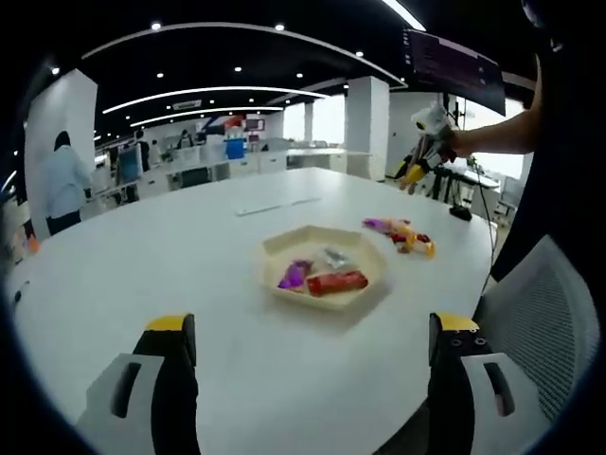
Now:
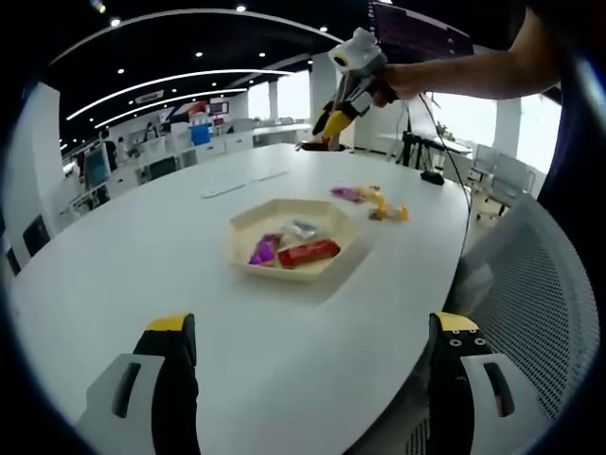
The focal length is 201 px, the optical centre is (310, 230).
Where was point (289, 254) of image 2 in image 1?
[318, 282]
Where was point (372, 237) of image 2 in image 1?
[399, 272]
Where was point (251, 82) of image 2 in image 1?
[287, 102]
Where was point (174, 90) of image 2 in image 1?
[212, 101]
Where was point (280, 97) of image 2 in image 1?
[315, 119]
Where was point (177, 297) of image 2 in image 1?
[202, 309]
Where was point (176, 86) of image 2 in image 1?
[214, 98]
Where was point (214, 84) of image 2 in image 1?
[251, 100]
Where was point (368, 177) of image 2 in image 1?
[400, 210]
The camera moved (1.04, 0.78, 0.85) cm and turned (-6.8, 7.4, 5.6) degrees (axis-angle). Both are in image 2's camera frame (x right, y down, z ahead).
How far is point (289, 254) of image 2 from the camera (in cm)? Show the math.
In image 1: (318, 282)
Lens distortion: small
With the camera's turn undone = (318, 282) rotated by (6.8, -7.4, -5.6) degrees = (296, 258)
Disparity in x = 296 − 289 = 7 px, too small to triangulate
Depth by eye ≈ 27.5 cm
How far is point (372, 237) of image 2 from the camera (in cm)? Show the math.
In image 1: (399, 272)
Lens distortion: too large to triangulate
Depth by eye ≈ 34.2 cm
